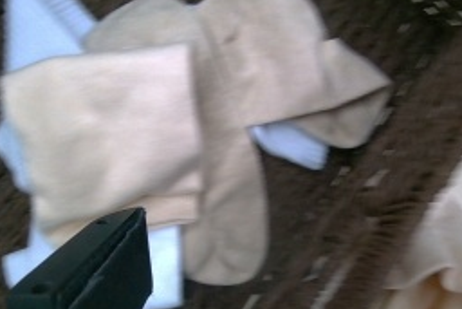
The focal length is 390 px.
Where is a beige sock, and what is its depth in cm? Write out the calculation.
Pixel: (100, 107)
Opposite edges: (25, 156), (198, 127)
Span in the image = sqrt((198 - 25)^2 + (156 - 127)^2) = 175 px
True span ≈ 7.5 cm
Distance from the camera = focal length * true span / span in the image = 390 * 7.5 / 175 = 16.7 cm
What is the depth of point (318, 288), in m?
0.17
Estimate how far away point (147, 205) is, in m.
0.20
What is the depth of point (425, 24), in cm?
26.1
